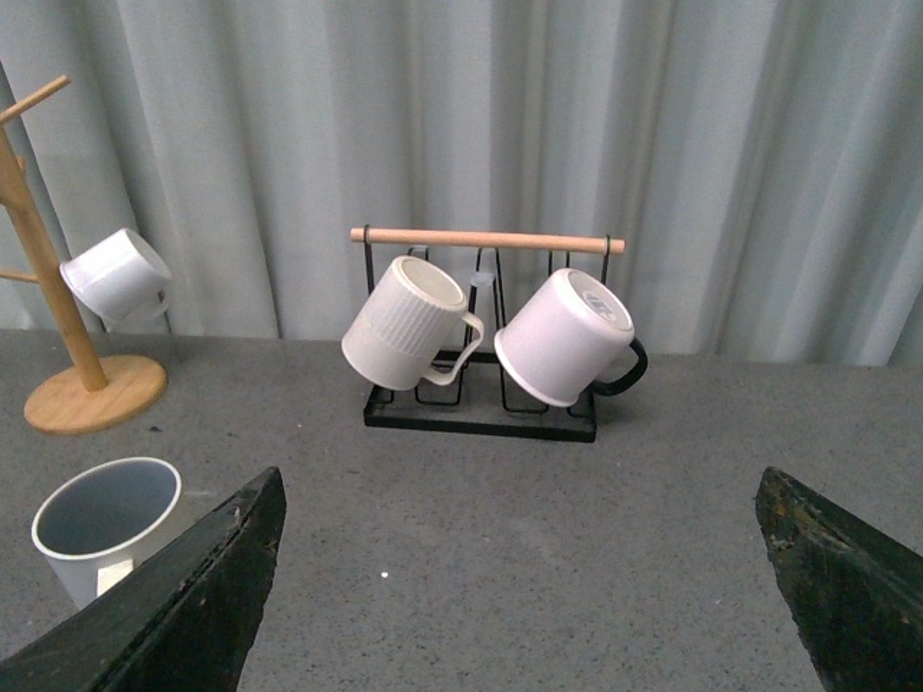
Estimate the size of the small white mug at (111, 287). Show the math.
Actual size ~ 7.8 cm
Edges: (84, 303), (160, 259)
Size in pixels = sqrt((160 - 84)**2 + (303 - 259)**2) = 88 px
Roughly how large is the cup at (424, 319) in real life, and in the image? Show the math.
Actual size ~ 11.5 cm
Edges: (380, 385), (451, 279)
Size in pixels = sqrt((451 - 380)**2 + (385 - 279)**2) = 128 px
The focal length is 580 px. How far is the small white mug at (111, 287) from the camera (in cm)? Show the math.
Depth = focal length * actual size / size in pixels = 580 * 7.8 / 88 = 51.4 cm
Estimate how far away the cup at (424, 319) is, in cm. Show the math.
Depth = focal length * actual size / size in pixels = 580 * 11.5 / 128 = 52.1 cm
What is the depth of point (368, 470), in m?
0.509
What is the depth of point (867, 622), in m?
0.075
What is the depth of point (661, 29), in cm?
54.3
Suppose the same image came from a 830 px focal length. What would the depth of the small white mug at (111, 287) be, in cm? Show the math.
Depth = focal length * actual size / size in pixels = 830 * 7.8 / 88 = 73.6 cm
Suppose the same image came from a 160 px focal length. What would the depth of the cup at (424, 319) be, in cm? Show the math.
Depth = focal length * actual size / size in pixels = 160 * 11.5 / 128 = 14.4 cm
